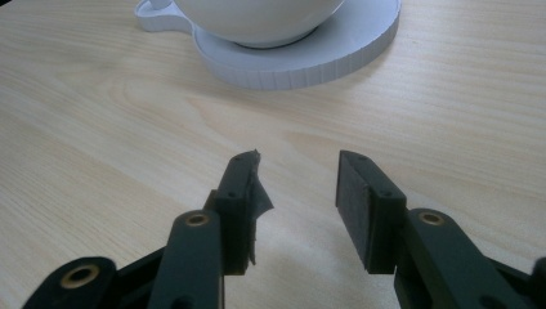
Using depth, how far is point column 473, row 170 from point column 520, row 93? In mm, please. 63
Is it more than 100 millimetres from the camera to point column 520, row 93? Yes.
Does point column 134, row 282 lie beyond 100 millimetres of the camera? No.
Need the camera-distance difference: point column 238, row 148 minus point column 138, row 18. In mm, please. -110
